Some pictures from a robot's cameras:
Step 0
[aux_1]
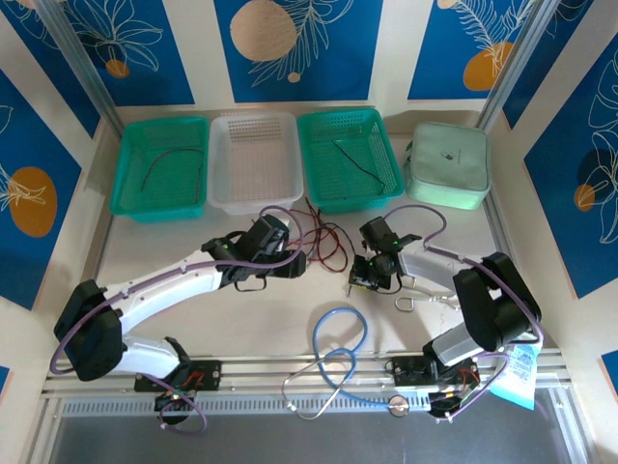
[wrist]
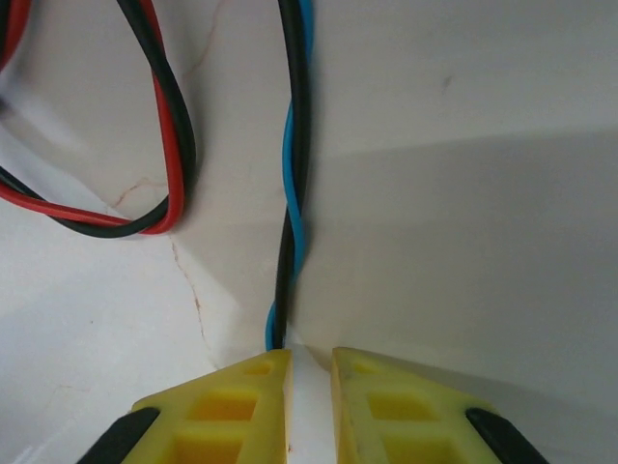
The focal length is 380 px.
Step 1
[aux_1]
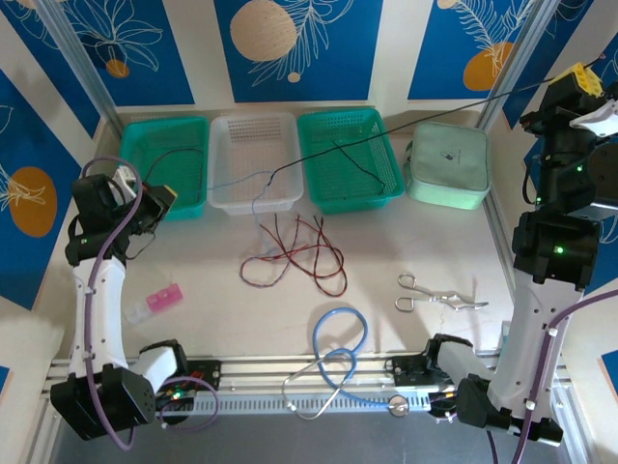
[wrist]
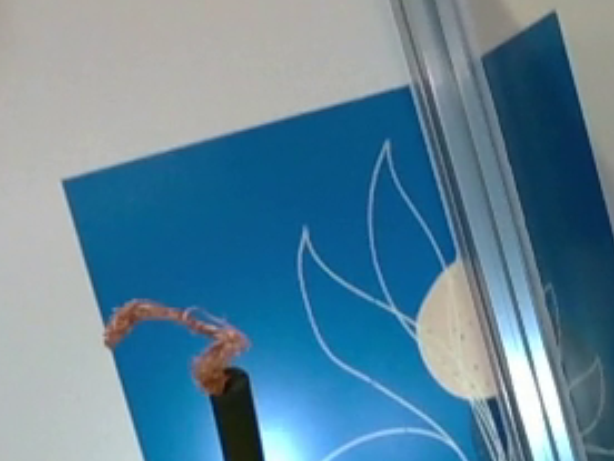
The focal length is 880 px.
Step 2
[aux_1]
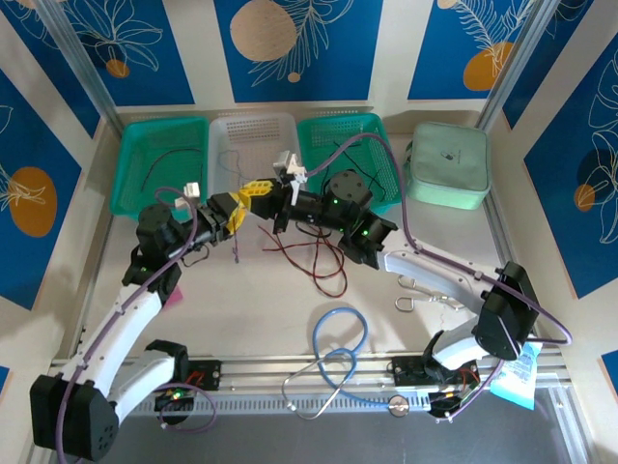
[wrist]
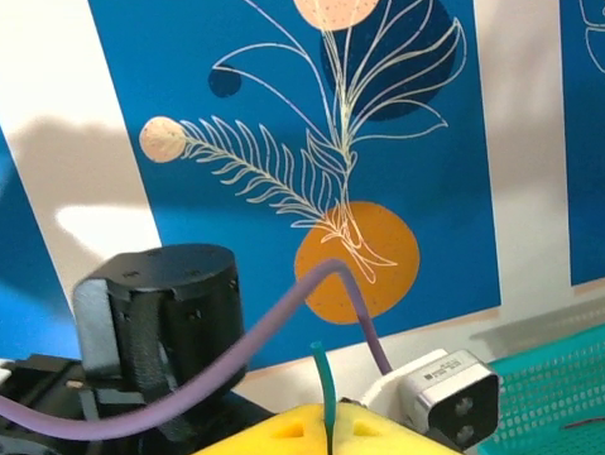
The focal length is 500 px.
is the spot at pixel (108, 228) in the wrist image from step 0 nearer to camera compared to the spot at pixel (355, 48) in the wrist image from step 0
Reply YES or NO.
NO.
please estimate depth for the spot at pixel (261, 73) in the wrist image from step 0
Approximately 7.1 centimeters.
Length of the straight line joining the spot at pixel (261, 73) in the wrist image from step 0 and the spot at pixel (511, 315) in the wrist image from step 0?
They're about 6.6 centimeters apart.
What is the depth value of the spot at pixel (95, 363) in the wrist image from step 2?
Approximately 21.3 centimeters.
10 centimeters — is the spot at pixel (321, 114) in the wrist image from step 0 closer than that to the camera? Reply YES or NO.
YES.
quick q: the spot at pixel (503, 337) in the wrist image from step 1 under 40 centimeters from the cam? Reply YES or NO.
NO.
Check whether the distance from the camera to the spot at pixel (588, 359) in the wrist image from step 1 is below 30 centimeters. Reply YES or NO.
NO.
